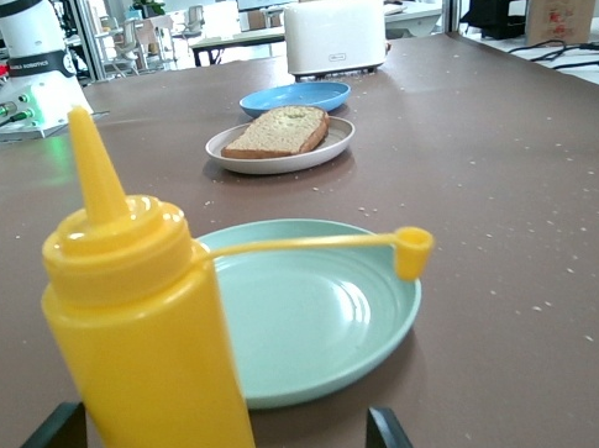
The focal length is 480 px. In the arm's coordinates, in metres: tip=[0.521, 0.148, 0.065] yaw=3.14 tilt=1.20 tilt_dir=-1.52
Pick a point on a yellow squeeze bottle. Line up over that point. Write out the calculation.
Yellow squeeze bottle: pixel (131, 301)
Where the gripper would land: (231, 416)
Error right in the image ≈ -0.010 m
Error up in the image ≈ -0.025 m, ignoring height (the point only appears above the landing spot because of the viewpoint)
Image right, in the arm's axes = (cos(yaw), sin(yaw)) = (cos(3.14), sin(3.14)) = (-1.000, 0.002)
Image up, in the arm's axes = (-sin(yaw), cos(yaw)) = (-0.002, -1.000)
Move = error right × image right + error up × image up = -0.010 × (-1.000, 0.002) + (-0.025) × (-0.002, -1.000) = (0.010, 0.025) m
Target = tip + move = (0.521, 0.148) + (0.010, 0.025) = (0.531, 0.173) m
Length of the move = √(0.010² + 0.025²) = 0.027 m
Lined up to begin with (within 0.02 m)? 0.027 ≥ 0.02, so no
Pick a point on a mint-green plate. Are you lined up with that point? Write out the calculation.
Mint-green plate: pixel (315, 315)
Where the gripper would land: (231, 416)
Error right in the image ≈ 0.038 m
Error up in the image ≈ 0.140 m
Image right, in the arm's axes = (cos(yaw), sin(yaw)) = (cos(3.14), sin(3.14)) = (-1.000, 0.002)
Image up, in the arm's axes = (-sin(yaw), cos(yaw)) = (-0.002, -1.000)
Move = error right × image right + error up × image up = 0.038 × (-1.000, 0.002) + 0.140 × (-0.002, -1.000) = (-0.038, -0.140) m
Target = tip + move = (0.521, 0.148) + (-0.038, -0.140) = (0.483, 0.008) m
Length of the move = √((-0.038)² + (-0.140)²) = 0.145 m
Lined up (within 0.02 m)? 0.145 ≥ 0.02, so no
